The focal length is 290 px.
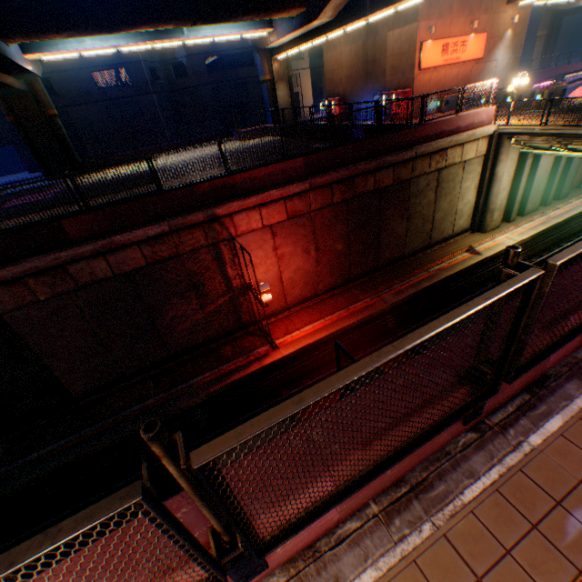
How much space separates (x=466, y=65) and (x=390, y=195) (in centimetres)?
1771

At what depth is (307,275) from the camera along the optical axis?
1494cm

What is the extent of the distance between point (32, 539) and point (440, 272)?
707 inches

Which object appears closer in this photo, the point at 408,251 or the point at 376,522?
the point at 376,522

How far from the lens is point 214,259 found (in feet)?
40.2

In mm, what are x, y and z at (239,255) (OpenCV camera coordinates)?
(-2239, -1565, 12680)

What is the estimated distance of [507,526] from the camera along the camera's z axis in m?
2.54

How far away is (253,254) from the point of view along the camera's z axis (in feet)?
42.5

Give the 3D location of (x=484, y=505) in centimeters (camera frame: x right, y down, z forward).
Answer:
(179, 198, 269)

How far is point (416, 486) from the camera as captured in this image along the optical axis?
2.85m

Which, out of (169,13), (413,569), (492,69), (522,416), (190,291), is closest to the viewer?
(413,569)

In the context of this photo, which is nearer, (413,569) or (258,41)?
(413,569)

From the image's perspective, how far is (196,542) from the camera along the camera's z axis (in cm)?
143

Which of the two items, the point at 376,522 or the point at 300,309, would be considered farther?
the point at 300,309

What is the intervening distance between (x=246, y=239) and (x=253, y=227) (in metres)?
0.58

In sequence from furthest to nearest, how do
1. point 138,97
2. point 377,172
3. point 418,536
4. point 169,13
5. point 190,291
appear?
point 138,97, point 169,13, point 377,172, point 190,291, point 418,536

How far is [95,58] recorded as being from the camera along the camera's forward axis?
30.9m

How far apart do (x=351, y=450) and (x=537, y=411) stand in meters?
2.52

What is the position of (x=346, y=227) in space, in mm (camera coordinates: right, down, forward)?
(2775, -3188, 14680)

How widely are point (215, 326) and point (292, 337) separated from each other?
12.0 feet

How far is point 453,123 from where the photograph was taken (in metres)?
15.0

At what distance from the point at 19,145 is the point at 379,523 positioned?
49.7m

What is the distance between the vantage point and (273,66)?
94.6 ft
